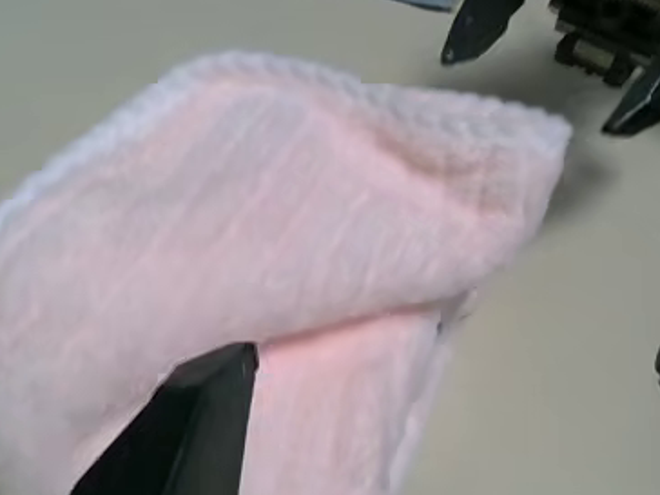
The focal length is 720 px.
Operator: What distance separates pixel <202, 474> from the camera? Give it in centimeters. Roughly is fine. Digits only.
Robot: 9
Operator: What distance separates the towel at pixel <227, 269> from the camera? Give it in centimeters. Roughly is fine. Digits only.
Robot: 19
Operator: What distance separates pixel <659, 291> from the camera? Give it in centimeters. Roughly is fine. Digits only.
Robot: 30
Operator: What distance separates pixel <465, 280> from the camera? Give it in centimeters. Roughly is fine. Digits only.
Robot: 22
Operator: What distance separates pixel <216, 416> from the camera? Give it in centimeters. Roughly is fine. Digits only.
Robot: 10
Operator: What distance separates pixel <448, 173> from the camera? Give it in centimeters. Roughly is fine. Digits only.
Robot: 22
